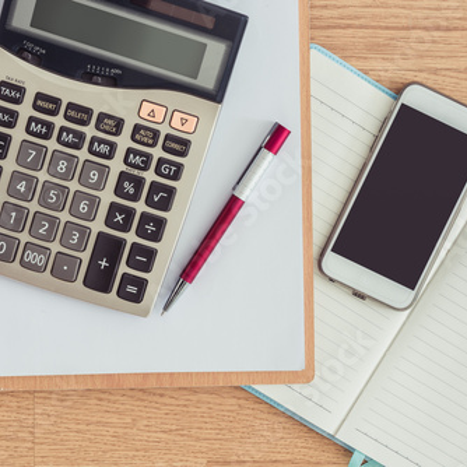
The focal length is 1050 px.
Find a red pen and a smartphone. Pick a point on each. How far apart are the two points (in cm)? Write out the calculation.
Red pen: pixel (231, 209), depth ≈ 65.9 cm
Smartphone: pixel (406, 197), depth ≈ 67.4 cm
Difference across the image ≈ 11.2 cm
Depth difference = 67.4 − 65.9 = 1.5 cm
Straight-line distance = √(difference across the image² + depth difference²) = √(11.2² + 1.5²) = 11.3 cm
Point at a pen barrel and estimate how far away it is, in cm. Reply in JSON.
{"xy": [211, 239], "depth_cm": 65.8}
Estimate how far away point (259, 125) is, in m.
0.665
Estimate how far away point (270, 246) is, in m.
0.670
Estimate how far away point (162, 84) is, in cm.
62.7
